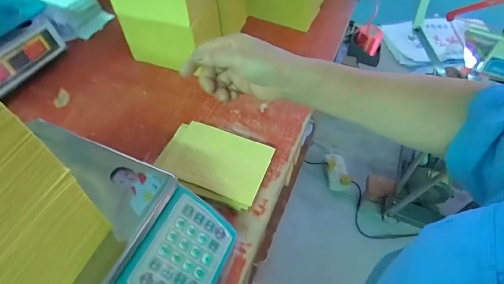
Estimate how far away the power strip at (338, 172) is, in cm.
162.9
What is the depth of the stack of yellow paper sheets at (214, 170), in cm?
51.9
